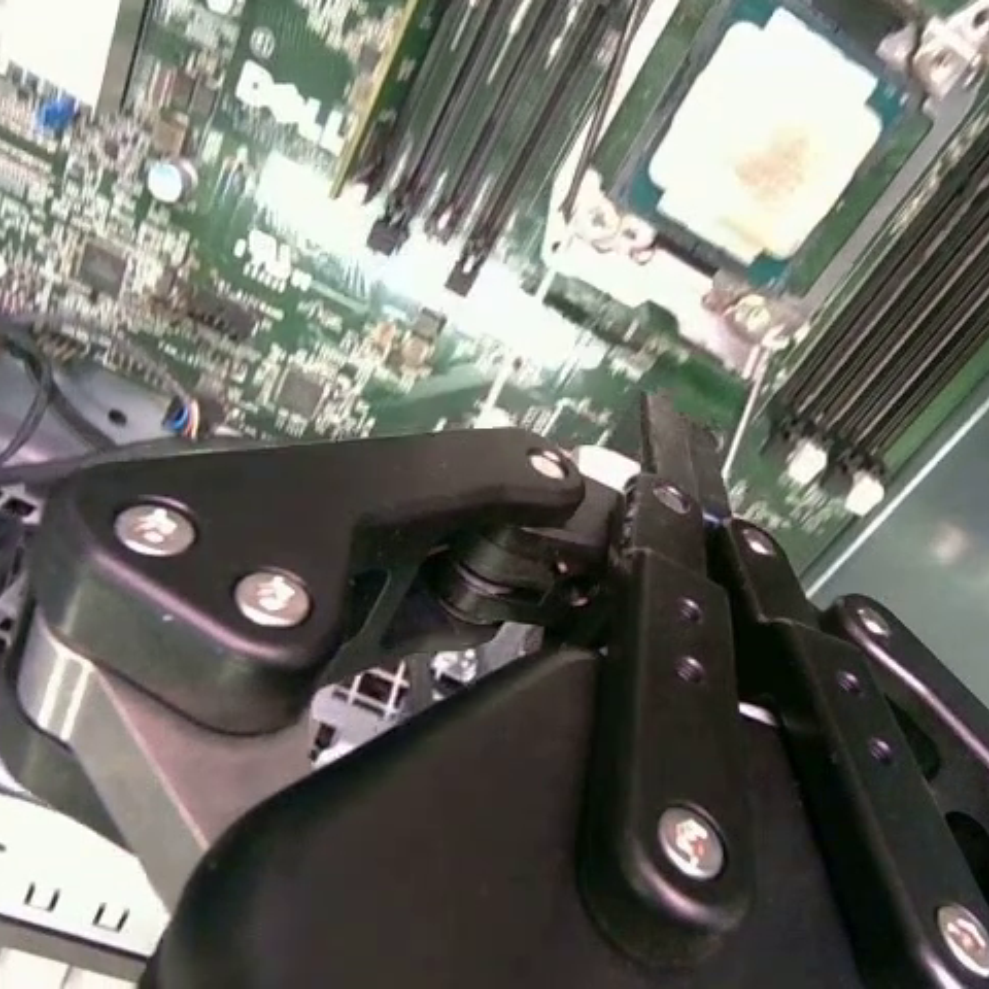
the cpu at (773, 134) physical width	0.044m.
